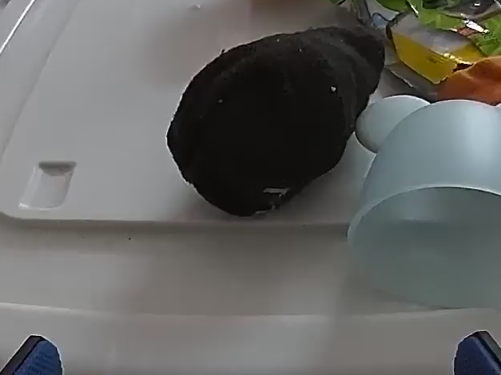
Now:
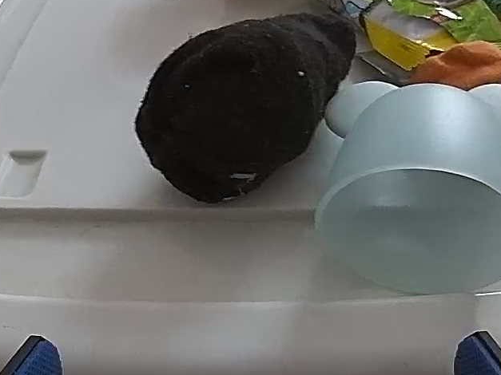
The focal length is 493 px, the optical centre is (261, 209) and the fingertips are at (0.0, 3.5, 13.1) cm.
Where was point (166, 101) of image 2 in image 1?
[199, 116]
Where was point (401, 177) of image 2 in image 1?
[432, 193]
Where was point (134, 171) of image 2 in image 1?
[166, 184]
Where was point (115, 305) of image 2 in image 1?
[143, 317]
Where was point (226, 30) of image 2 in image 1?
[258, 45]
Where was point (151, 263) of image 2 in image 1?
[180, 275]
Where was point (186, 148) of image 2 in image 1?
[219, 162]
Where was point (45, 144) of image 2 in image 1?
[74, 155]
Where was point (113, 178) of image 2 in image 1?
[145, 190]
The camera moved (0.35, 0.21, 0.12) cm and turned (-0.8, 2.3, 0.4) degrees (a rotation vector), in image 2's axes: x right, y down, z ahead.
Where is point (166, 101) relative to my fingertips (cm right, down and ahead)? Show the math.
Match in image 1: (199, 116)
Lens distortion: too large to triangulate
Depth by eye ≈ 15.1 cm
Right of the camera = (x − centre x) × depth / focal length = (166 − 261) × 15.1 / 493 = -2.9 cm
Down from the camera = (y − centre y) × depth / focal length = (101 − 209) × 15.1 / 493 = -3.3 cm
Offset = (right, down, depth) − fingertips = (-2.9, -3.3, 15.1) − (0.0, 3.5, 13.1) = (-2.9, -6.8, 2.0) cm
Would closing now pinch that exact spot? no
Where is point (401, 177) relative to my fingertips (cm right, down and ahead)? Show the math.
Match in image 1: (432, 193)
Lens distortion: small
Without the rotation = (432, 193) rotated by (0.8, -2.3, -0.4) degrees = (410, 185)
Parallax in x = 410 − 401 = 9 px, too small to triangulate
Depth by eye ≈ 18.0 cm
Right of the camera ≈ 5.3 cm
Down from the camera ≈ -1.2 cm
Offset = (right, down, depth) − fingertips = (5.3, -1.2, 18.0) − (0.0, 3.5, 13.1) = (5.3, -4.7, 4.9) cm
Would closing now pinch that exact spot? no
